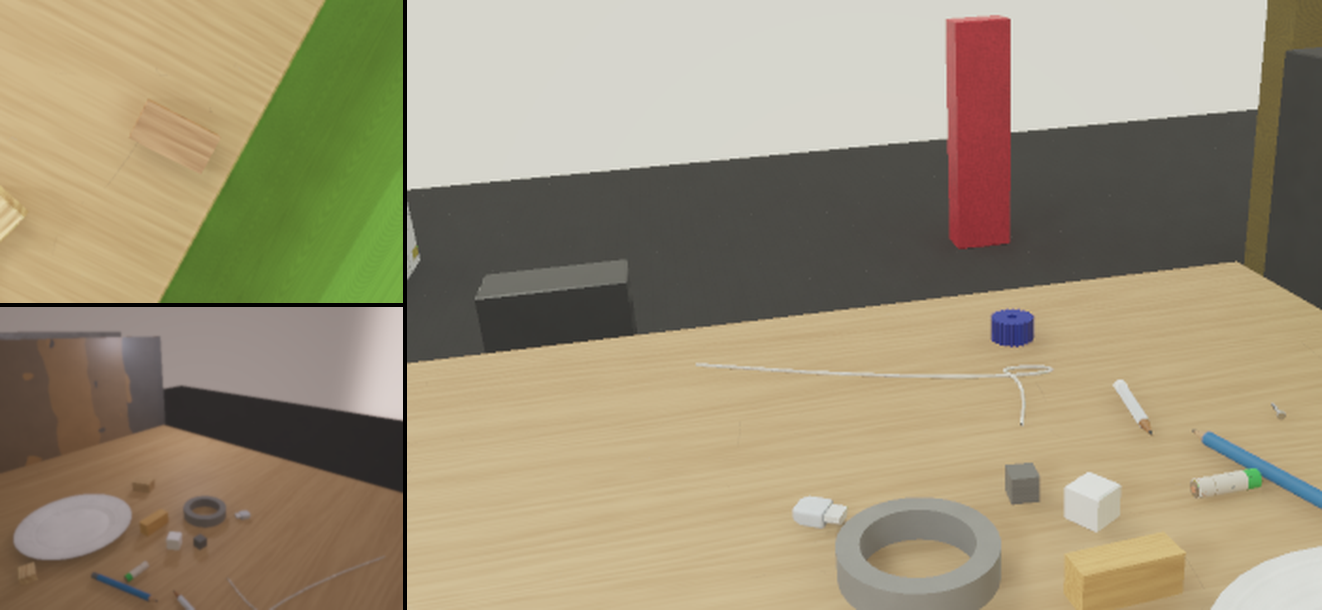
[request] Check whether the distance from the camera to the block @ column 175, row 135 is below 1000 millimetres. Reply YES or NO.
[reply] YES
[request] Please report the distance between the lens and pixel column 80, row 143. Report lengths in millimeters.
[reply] The distance from the camera to pixel column 80, row 143 comes out to 413 millimetres.
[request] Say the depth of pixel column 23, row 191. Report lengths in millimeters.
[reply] Seen from the camera, pixel column 23, row 191 lies at a depth of 415 millimetres.
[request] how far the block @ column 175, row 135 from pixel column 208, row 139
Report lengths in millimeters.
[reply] Pixel column 208, row 139 lies at a distance from the block @ column 175, row 135 of about 22 millimetres.
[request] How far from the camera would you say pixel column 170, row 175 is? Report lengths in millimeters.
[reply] The estimated depth of pixel column 170, row 175 from the camera is 422 millimetres.
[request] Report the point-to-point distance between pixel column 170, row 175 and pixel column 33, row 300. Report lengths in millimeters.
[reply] The real-world distance between pixel column 170, row 175 and pixel column 33, row 300 is approximately 136 millimetres.
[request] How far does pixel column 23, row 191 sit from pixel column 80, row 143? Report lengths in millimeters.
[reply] Going straight from pixel column 80, row 143 to pixel column 23, row 191 covers 53 millimetres.
